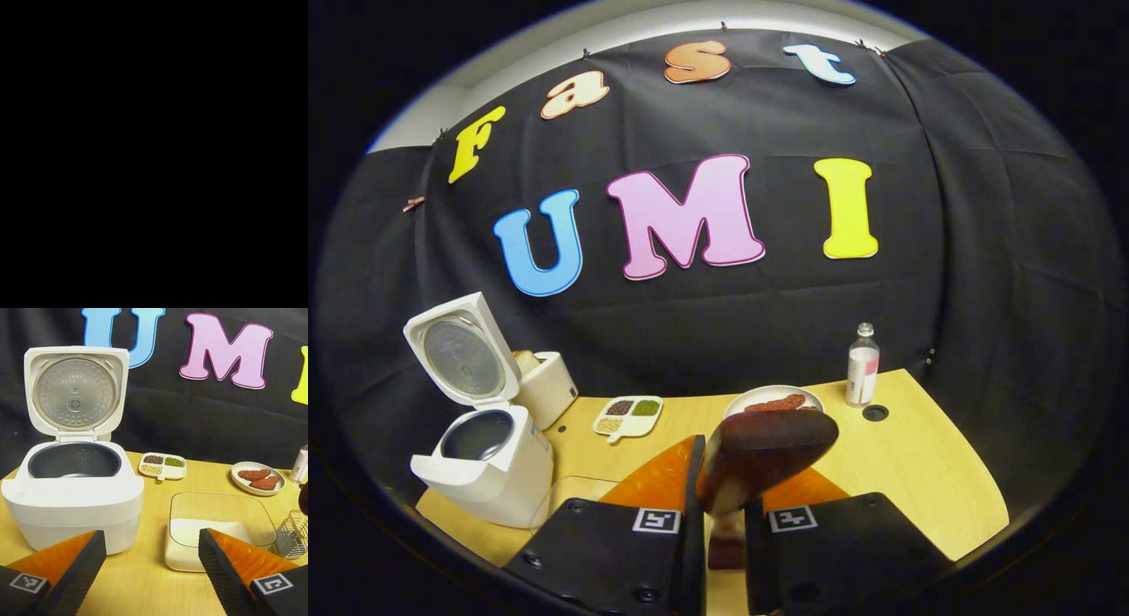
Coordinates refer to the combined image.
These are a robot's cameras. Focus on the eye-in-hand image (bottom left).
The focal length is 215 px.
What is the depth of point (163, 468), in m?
0.70
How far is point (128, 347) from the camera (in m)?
0.75
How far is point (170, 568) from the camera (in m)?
0.33
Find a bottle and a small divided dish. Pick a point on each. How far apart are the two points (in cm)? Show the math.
Bottle: pixel (303, 459), depth ≈ 61.6 cm
Small divided dish: pixel (162, 465), depth ≈ 71.5 cm
Gap in the image plane ≈ 50.3 cm
Depth gap = 71.5 − 61.6 = 9.9 cm
Straight-line distance = √(gap in the image plane² + depth gap²) = √(50.3² + 9.9²) = 51.3 cm
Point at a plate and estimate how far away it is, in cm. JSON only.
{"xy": [256, 478], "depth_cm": 65.5}
